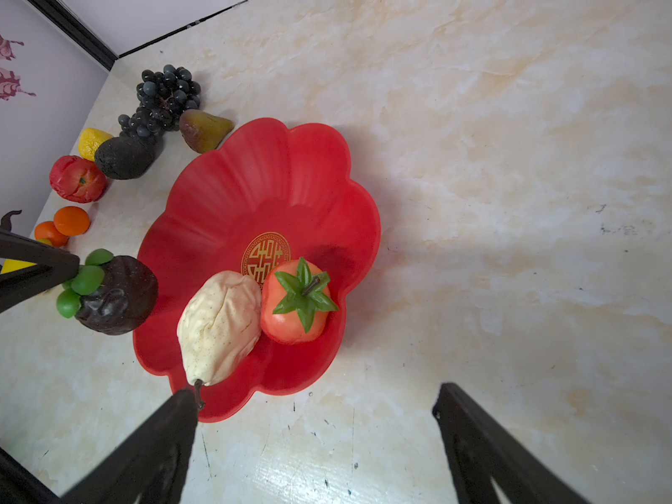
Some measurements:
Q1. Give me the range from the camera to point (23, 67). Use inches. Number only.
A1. 20.6

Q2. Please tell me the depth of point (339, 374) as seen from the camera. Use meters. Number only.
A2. 0.231

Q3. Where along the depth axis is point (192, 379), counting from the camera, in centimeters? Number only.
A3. 19.6

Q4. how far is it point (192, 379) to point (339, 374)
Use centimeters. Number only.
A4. 10.9

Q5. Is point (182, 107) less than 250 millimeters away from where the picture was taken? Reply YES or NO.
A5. NO

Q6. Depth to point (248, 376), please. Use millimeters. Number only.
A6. 215

